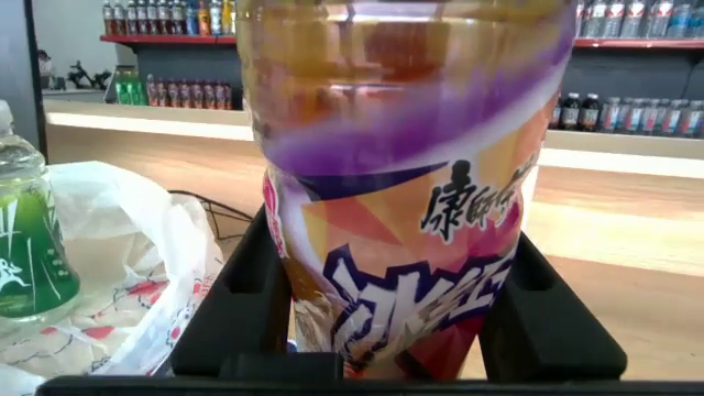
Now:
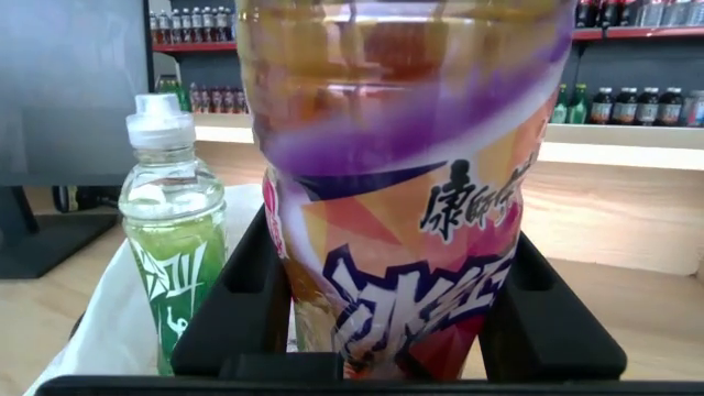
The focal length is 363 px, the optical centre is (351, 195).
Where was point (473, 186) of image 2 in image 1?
on the gripper
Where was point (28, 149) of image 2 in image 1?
out of view
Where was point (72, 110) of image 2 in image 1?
out of view
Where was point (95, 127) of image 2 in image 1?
out of view
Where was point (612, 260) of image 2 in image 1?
hidden
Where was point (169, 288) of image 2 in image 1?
out of view
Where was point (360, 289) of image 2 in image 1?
on the gripper
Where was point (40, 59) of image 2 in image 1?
out of view
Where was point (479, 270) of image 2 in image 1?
on the gripper
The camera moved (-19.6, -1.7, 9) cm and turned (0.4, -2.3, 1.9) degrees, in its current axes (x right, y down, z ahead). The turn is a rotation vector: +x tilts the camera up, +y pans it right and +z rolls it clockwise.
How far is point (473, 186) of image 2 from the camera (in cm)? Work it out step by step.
In image 1: it moves with the camera, so can't triangulate
Estimated depth ≈ 6.2 cm
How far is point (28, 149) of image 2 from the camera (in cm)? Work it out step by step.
In image 1: out of view, so can't triangulate
Estimated depth ≈ 46.9 cm
